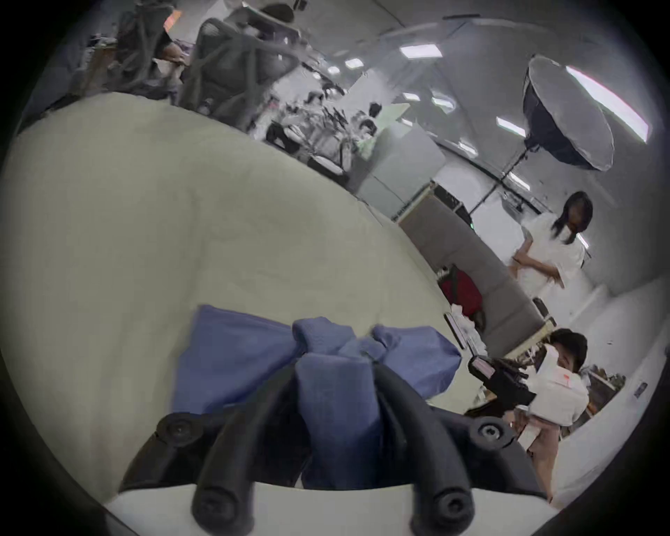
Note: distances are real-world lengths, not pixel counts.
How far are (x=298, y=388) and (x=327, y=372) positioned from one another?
0.050 ft

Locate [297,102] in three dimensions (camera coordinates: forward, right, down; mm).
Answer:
(2673, -680, -2937)

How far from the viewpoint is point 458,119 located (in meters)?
5.216

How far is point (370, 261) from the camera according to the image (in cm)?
54.1

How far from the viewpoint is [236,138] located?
58.5cm

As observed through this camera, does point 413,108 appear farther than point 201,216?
Yes

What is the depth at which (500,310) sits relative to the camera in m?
0.747

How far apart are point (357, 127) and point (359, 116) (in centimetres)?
22.2

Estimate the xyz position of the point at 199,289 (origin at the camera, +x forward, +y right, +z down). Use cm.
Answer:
(17.8, -14.4, 2.2)

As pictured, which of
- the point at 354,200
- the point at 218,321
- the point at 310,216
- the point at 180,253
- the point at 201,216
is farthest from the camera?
the point at 354,200

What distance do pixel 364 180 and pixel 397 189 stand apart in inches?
25.18

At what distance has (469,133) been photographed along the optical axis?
5562 millimetres

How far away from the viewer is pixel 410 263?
84.1 cm

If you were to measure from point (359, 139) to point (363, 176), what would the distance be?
2.322ft

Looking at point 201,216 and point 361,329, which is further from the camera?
point 361,329

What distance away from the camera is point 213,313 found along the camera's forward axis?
0.546 ft

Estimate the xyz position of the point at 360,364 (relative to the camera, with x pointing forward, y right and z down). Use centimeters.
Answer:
(8.7, 1.2, 4.6)

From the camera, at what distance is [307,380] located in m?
0.082

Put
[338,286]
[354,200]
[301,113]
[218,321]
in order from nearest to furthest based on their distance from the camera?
[218,321]
[338,286]
[354,200]
[301,113]

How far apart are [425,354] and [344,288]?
0.182 m

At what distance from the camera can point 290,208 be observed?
453 millimetres

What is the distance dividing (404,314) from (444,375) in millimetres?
212

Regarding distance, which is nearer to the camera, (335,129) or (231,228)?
(231,228)
